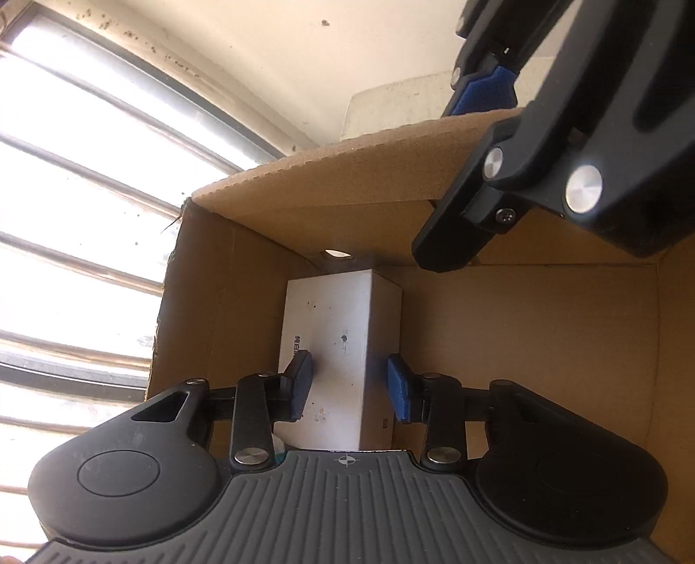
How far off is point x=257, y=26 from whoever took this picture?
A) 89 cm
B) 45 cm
B
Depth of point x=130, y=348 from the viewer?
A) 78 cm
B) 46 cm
B
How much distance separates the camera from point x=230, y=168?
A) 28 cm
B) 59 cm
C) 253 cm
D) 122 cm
B
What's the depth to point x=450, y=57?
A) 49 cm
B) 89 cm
A
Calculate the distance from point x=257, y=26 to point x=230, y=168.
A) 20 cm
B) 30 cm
B
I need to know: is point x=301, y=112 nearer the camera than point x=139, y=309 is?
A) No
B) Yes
A
